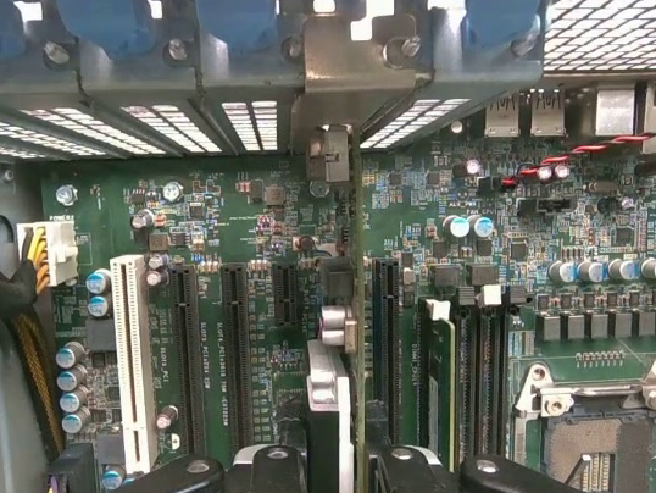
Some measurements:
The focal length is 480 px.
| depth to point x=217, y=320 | 20 cm |
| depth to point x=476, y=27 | 8 cm |
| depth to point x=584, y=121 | 18 cm |
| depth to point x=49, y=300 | 19 cm |
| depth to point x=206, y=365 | 20 cm |
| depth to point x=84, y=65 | 8 cm |
